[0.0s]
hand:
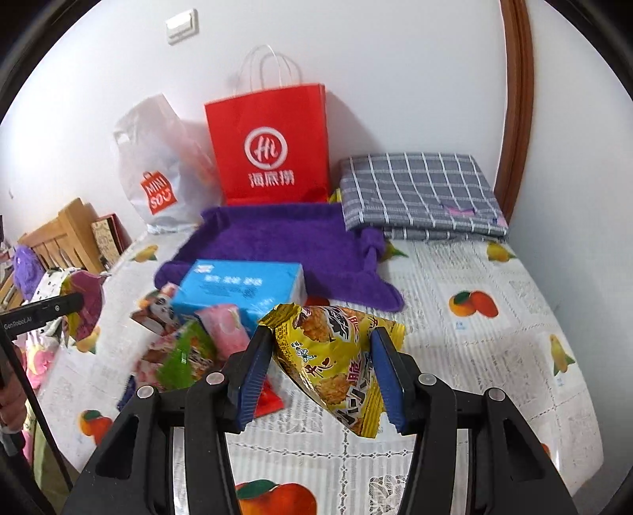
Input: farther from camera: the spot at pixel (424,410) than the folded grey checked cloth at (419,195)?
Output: No
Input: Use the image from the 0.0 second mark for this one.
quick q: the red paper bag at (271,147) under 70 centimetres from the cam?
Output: Yes
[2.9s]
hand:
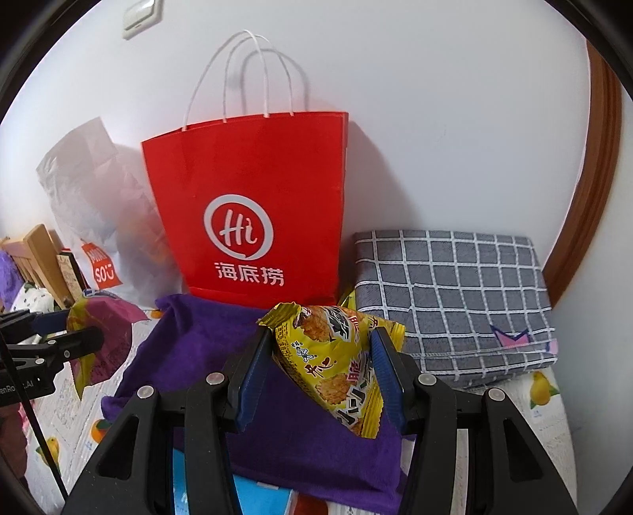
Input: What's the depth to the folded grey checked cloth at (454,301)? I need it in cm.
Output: 30.1 centimetres, roughly.
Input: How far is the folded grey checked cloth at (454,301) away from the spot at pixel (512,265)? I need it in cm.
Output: Best guess: 14.4 centimetres.
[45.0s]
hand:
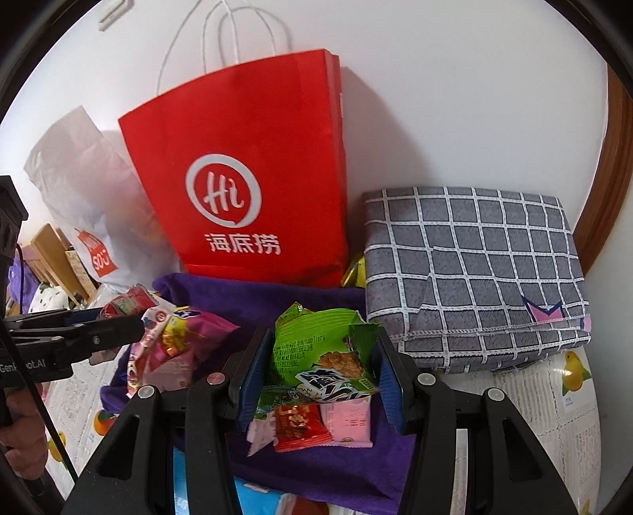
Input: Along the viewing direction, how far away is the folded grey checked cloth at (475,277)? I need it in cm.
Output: 23.5 centimetres.
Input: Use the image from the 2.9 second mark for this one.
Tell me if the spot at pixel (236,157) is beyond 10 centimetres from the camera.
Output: Yes
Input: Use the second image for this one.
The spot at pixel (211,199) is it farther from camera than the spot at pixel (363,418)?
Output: Yes
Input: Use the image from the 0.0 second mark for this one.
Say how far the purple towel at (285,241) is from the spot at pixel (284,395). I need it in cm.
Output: Around 27.6 centimetres.
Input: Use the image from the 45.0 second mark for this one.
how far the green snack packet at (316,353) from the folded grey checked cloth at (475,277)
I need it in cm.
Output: approx 22.5 centimetres
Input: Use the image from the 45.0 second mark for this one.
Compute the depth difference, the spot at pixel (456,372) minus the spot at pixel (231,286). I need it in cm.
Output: -8.5 centimetres, approximately.
